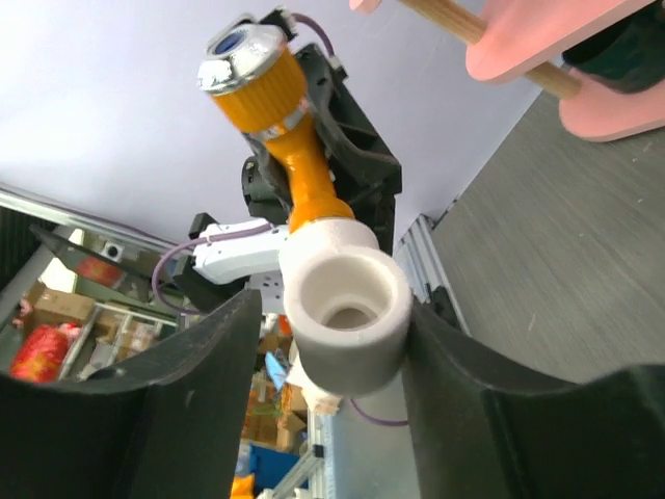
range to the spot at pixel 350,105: 25.4 centimetres.
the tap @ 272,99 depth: 15.6 centimetres.
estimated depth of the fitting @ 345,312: 13.3 centimetres.
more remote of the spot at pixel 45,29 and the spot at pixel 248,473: The spot at pixel 248,473.
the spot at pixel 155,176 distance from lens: 77.2 centimetres.
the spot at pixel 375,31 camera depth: 64.3 centimetres.
